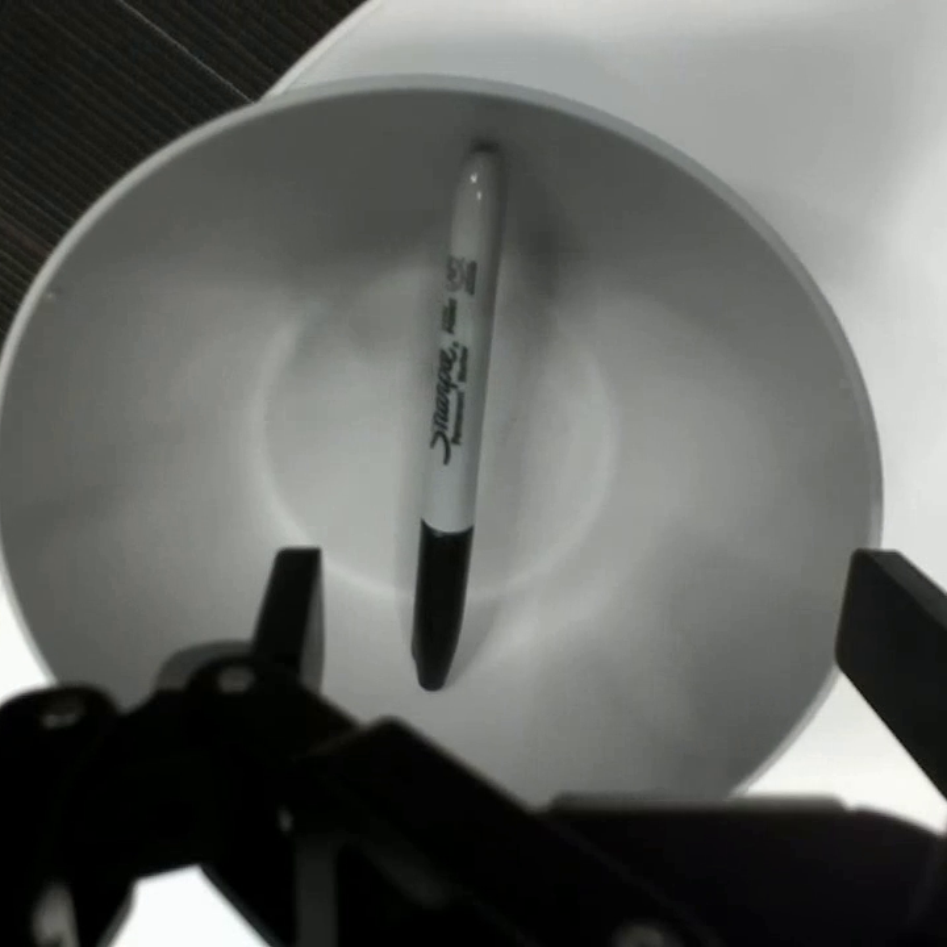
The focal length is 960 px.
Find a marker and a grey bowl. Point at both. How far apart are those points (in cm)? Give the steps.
Marker: pixel (475, 232), depth ~ 19.8 cm
Grey bowl: pixel (212, 389), depth ~ 23.2 cm
Gap across the image ~ 6.7 cm
Depth gap = 23.2 - 19.8 = 3.4 cm
Straight-line distance = sqrt(gap across the image**2 + depth gap**2) = sqrt(6.7**2 + 3.4**2) = 7.5 cm
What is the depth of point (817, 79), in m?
0.211
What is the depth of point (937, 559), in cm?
24.9
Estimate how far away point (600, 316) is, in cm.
22.7
